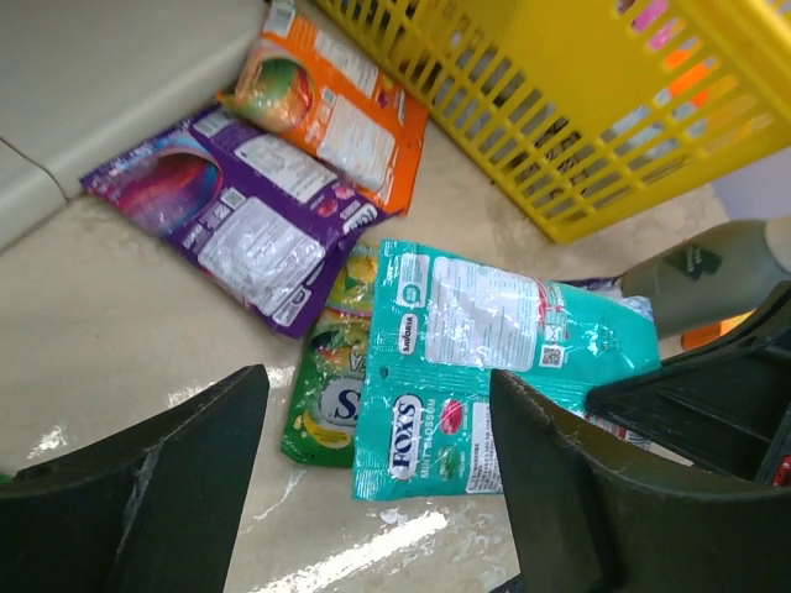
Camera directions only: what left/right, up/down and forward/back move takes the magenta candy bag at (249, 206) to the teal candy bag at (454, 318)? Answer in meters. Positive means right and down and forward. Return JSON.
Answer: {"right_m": 0.128, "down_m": 0.070, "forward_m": -0.063}
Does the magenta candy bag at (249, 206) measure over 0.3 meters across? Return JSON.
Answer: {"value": false}
